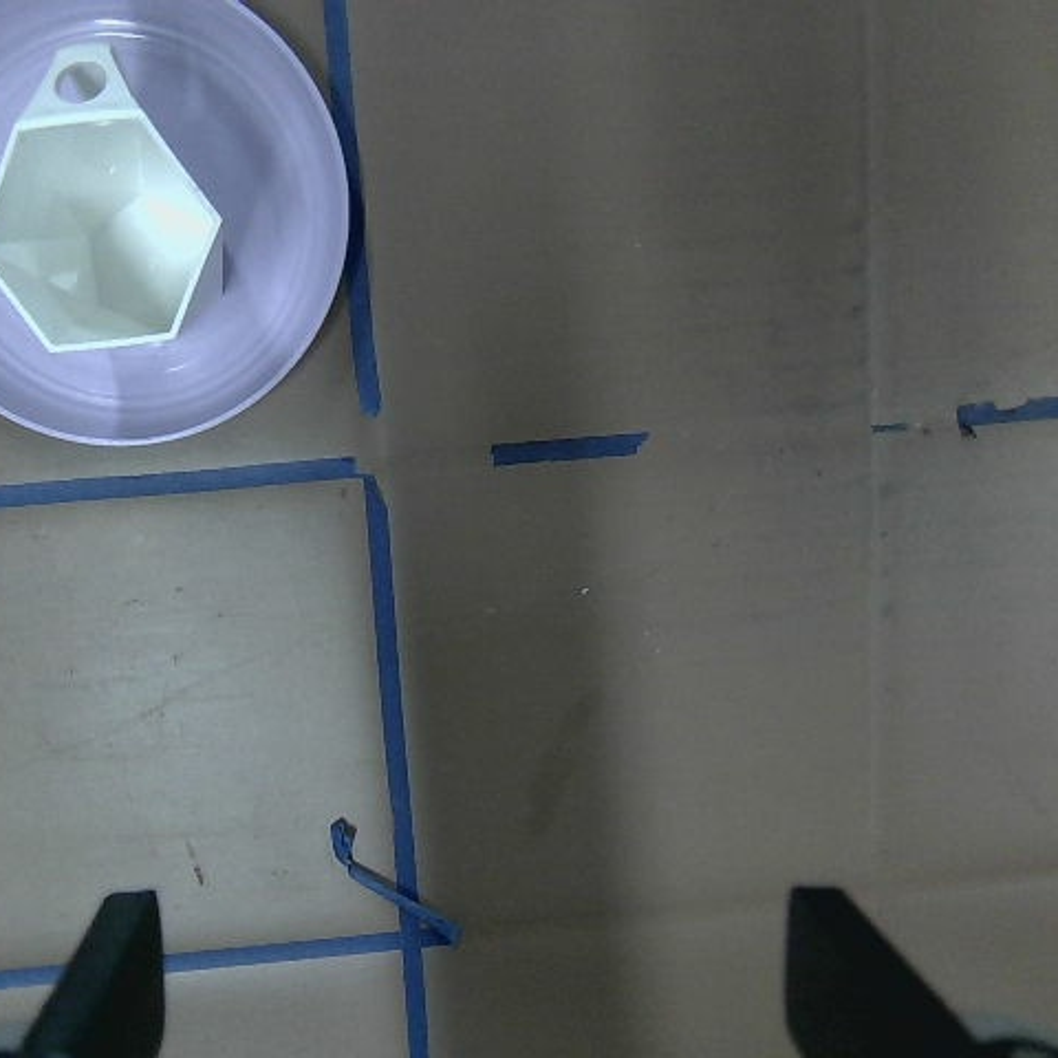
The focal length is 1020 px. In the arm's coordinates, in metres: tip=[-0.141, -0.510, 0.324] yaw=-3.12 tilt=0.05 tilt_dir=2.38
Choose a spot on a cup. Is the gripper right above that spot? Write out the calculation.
Cup: at (98, 232)
Where the gripper would land: (400, 555)
Gap right in the image: about -0.133 m
Gap up in the image: about 0.148 m
Image right, in the arm's axes = (cos(yaw), sin(yaw)) = (cos(-3.12), sin(-3.12)) = (-1.000, -0.022)
Image up, in the arm's axes = (-sin(yaw), cos(yaw)) = (0.022, -1.000)
Move = gap right * image right + gap up * image up = -0.133 * (-1.000, -0.022) + 0.148 * (0.022, -1.000) = (0.136, -0.145) m
New position = tip + move = (-0.141, -0.510) + (0.136, -0.145) = (-0.005, -0.655) m
Distance to move = sqrt(0.136^2 + (-0.145)^2) = 0.199 m
Lined up (within 0.02 m)? 0.199 >= 0.02, so no
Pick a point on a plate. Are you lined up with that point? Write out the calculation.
Plate: at (276, 336)
Where the gripper would land: (400, 555)
Gap right in the image: about -0.055 m
Gap up in the image: about 0.102 m
Image right, in the arm's axes = (cos(yaw), sin(yaw)) = (cos(-3.12), sin(-3.12)) = (-1.000, -0.022)
Image up, in the arm's axes = (-sin(yaw), cos(yaw)) = (0.022, -1.000)
Move = gap right * image right + gap up * image up = -0.055 * (-1.000, -0.022) + 0.102 * (0.022, -1.000) = (0.057, -0.101) m
New position = tip + move = (-0.141, -0.510) + (0.057, -0.101) = (-0.084, -0.611) m
Distance to move = sqrt(0.057^2 + (-0.101)^2) = 0.116 m
Lined up (within 0.02 m)? 0.116 >= 0.02, so no
